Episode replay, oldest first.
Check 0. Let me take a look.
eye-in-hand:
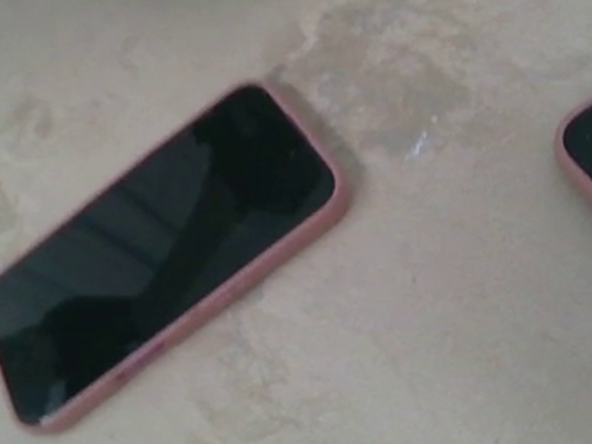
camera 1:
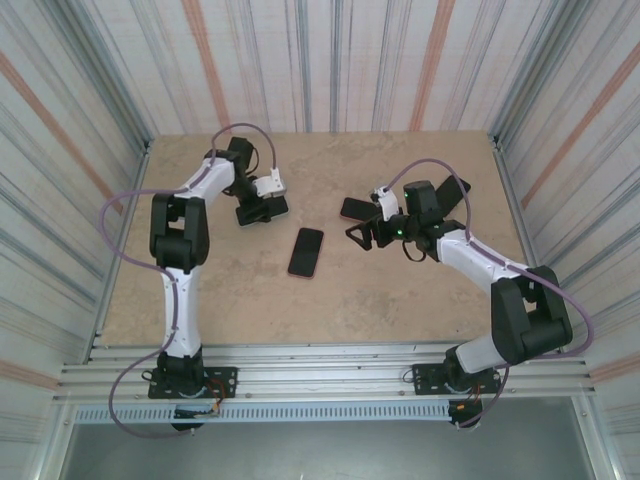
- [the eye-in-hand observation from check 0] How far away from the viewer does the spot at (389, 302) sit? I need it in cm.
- 23.4 cm
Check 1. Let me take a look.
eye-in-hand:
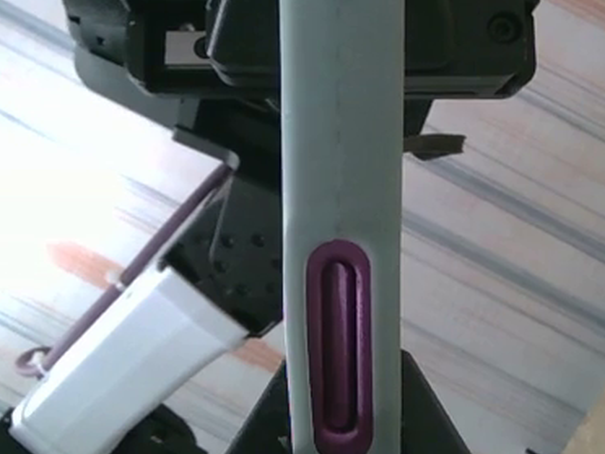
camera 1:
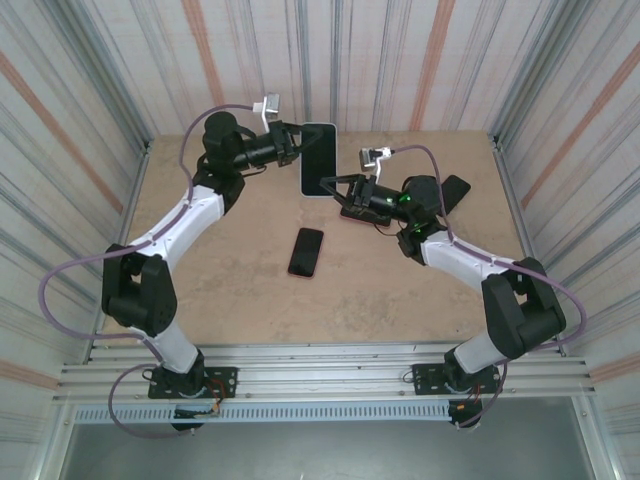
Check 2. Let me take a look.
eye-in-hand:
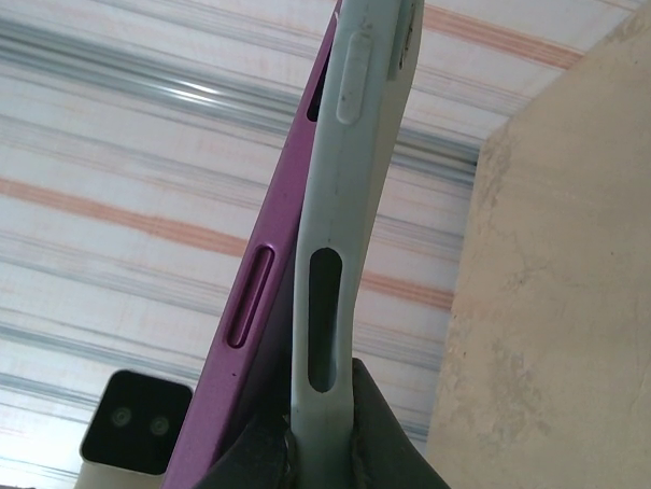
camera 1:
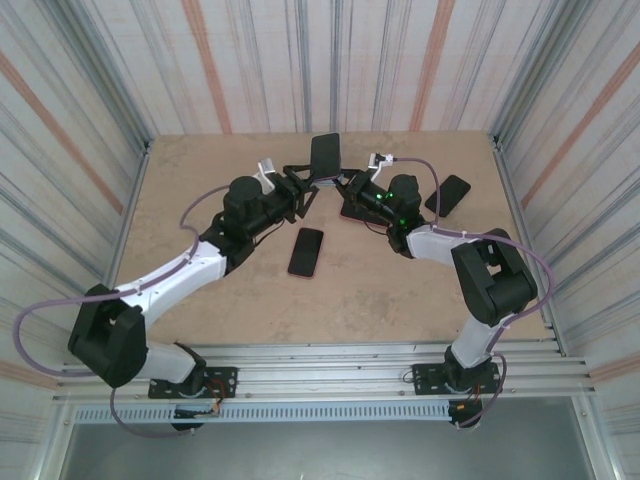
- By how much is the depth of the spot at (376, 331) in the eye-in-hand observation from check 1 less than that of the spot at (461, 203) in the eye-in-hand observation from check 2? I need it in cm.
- 70.3 cm
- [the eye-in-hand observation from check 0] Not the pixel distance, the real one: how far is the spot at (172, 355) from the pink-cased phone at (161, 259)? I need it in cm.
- 3.5 cm
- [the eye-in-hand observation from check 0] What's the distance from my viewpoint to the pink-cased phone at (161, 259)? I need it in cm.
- 26.0 cm
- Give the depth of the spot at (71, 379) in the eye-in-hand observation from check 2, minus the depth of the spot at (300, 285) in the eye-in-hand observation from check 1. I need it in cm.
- 60.2 cm
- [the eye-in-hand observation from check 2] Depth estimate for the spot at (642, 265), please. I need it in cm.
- 32.5 cm
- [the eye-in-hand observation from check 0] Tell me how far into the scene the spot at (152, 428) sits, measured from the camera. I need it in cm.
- 24.4 cm
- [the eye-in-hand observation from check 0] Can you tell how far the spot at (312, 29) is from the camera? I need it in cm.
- 29.2 cm
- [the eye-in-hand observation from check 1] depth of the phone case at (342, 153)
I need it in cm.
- 6.6 cm
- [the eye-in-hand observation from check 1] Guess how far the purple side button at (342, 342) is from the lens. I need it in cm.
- 7.1 cm
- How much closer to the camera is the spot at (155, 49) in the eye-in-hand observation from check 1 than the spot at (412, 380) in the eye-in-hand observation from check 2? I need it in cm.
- 56.2 cm
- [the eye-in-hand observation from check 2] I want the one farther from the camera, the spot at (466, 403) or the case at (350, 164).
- The spot at (466, 403)
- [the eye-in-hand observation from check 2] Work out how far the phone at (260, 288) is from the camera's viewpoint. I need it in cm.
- 8.2 cm
